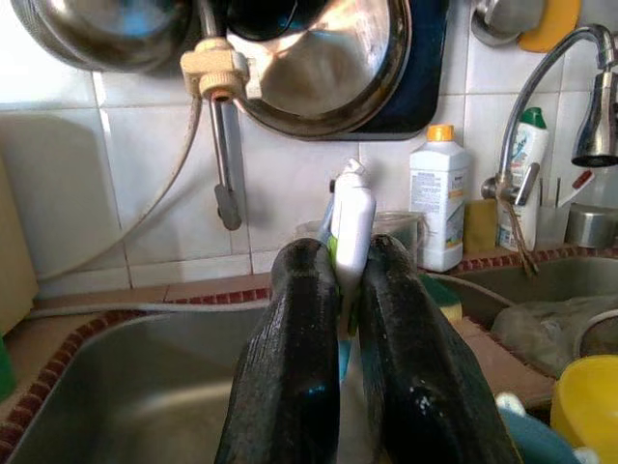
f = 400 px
**Question:** I want to know how far the toothbrush located at (351, 223) is from the camera.
Options: 9.9 in | 6.8 in | 3.2 in | 4.7 in
**Answer:** 3.2 in

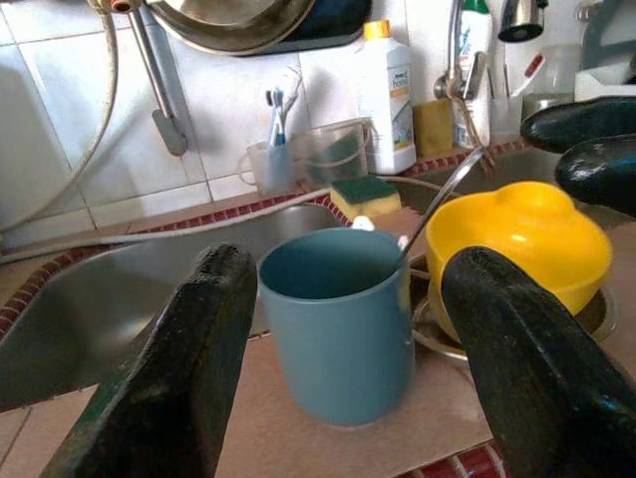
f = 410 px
**Question:** I want to know how far the spoon handle located at (437, 203) is from the camera.
Options: 1.8 in | 7.5 in | 0.9 in | 3.6 in
**Answer:** 7.5 in

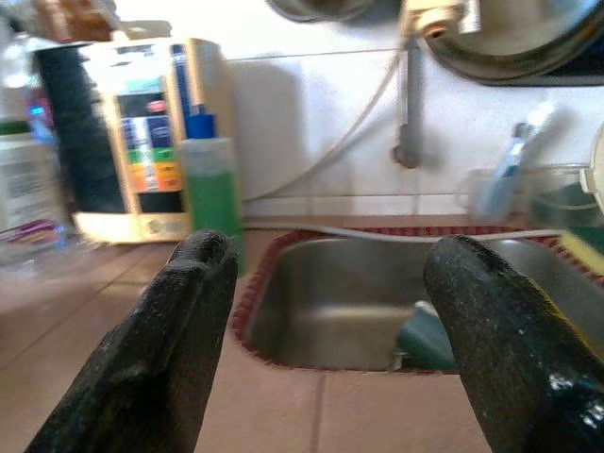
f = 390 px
**Question:** I want to know how far the spot at pixel (493, 177) is from the camera.
Options: 12.8 in | 22.9 in | 7.1 in
**Answer:** 22.9 in

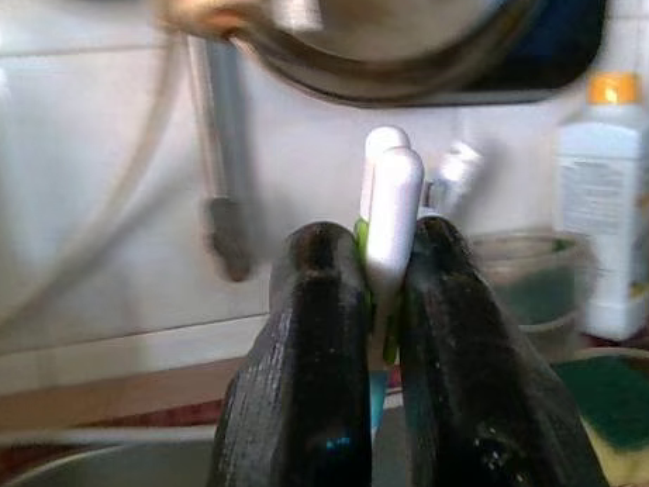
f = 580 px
**Question:** I want to know how far the thin white-handled utensil located at (390, 207) is from the camera.
Options: 1.6 in | 3.1 in
**Answer:** 3.1 in

